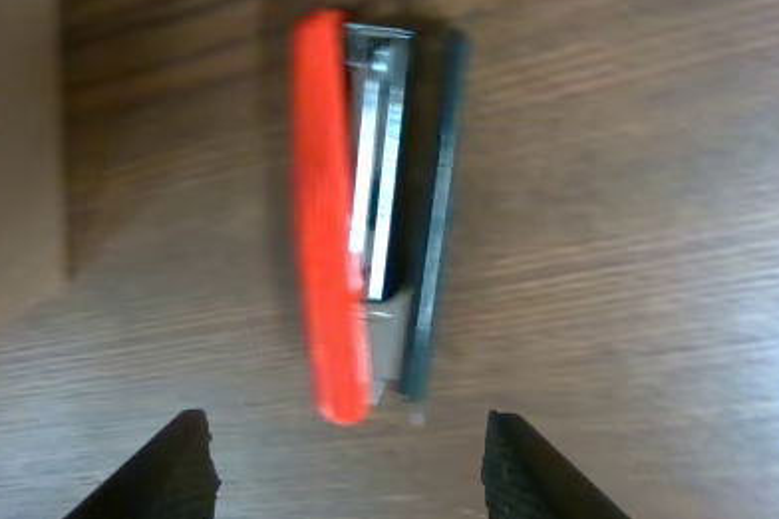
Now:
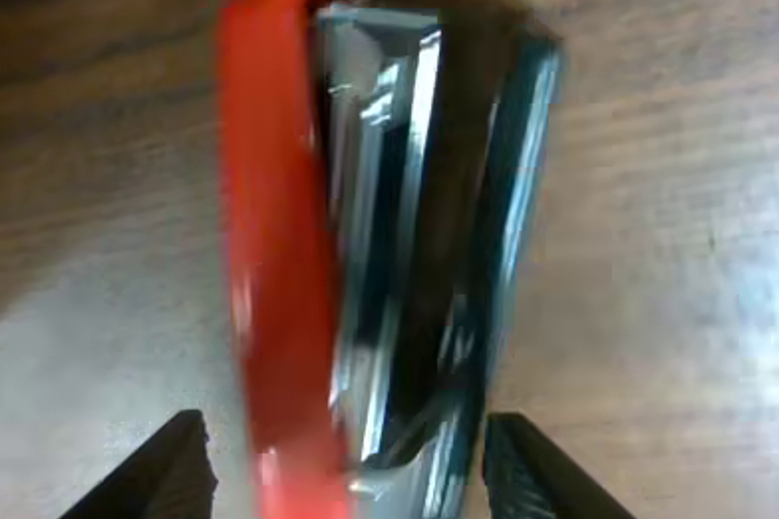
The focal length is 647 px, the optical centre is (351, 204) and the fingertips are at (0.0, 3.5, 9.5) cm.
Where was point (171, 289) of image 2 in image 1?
[243, 209]
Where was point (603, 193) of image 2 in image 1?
[495, 123]
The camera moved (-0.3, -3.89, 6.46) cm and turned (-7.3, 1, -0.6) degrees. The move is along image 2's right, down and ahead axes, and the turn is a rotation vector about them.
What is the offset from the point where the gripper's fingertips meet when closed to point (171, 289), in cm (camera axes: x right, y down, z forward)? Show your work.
Match in image 1: (243, 209)
Lens distortion: small
Corrected for the turn = (243, 209) rotated by (7.3, -1, 0.6) degrees = (231, 125)
Parallax in y = 125 - 289 = -164 px
Pixels from centre = 125 - 204 = -79 px
Depth = (focal length * move down - pixels from centre * move ahead) / parallax = (647 * (-3.89) - (-79) * 6.46) / (-164) = (-2516.83 - (-510.34)) / (-164) = -2006.49 / (-164) = 12.2 cm
Right of the camera = (x - centre x) * depth / focal length = (171 - 351) * 12.2 / 647 = -3.4 cm
Down from the camera = (y - centre y) * depth / focal length = (289 - 204) * 12.2 / 647 = 1.6 cm
Offset = (right, down, depth) - fingertips = (-3.4, 1.6, 12.2) - (0.0, 3.5, 9.5) = (-3.4, -1.9, 2.7) cm
If I closed now, would that point be between the fingertips? no
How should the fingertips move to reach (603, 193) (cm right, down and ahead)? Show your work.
Match in image 1: (495, 123)
Lens distortion: small
Corrected for the turn = (495, 123) rotated by (7.3, -1, 0.6) degrees = (488, 39)
Parallax in y = 39 - 193 = -154 px
Pixels from centre = 39 - 204 = -165 px
Depth = (focal length * move down - pixels from centre * move ahead) / parallax = (647 * (-3.89) - (-165) * 6.46) / (-154) = (-2516.83 - (-1065.9)) / (-154) = -1450.93 / (-154) = 9.4 cm
Right of the camera = (x - centre x) * depth / focal length = (603 - 351) * 9.4 / 647 = 3.7 cm
Down from the camera = (y - centre y) * depth / focal length = (193 - 204) * 9.4 / 647 = -0.2 cm
Offset = (right, down, depth) - fingertips = (3.7, -0.2, 9.4) - (0.0, 3.5, 9.5) = (3.7, -3.7, -0.1) cm
If I closed now, would that point be between the fingertips? no
